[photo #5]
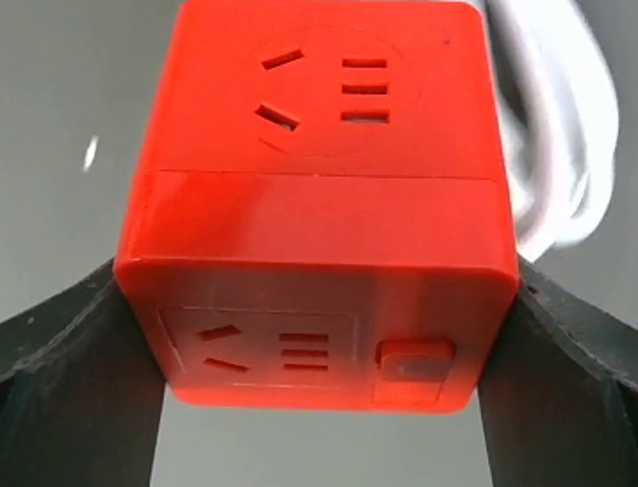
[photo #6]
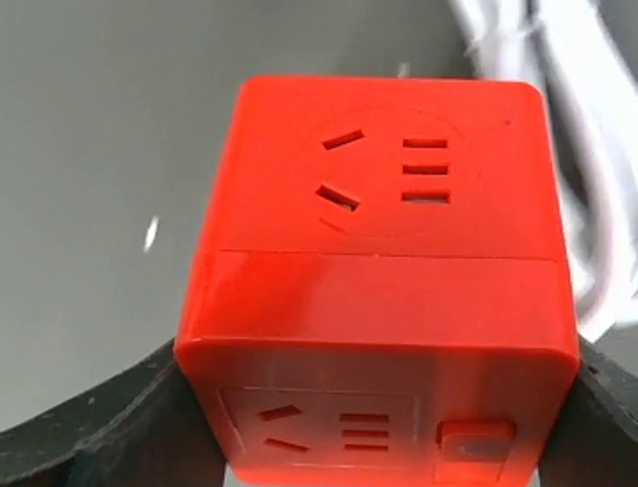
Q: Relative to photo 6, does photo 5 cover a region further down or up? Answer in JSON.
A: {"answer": "down"}
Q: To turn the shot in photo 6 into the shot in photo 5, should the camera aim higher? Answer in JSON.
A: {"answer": "no"}
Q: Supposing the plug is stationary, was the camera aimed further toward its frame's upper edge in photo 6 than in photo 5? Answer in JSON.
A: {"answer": "yes"}
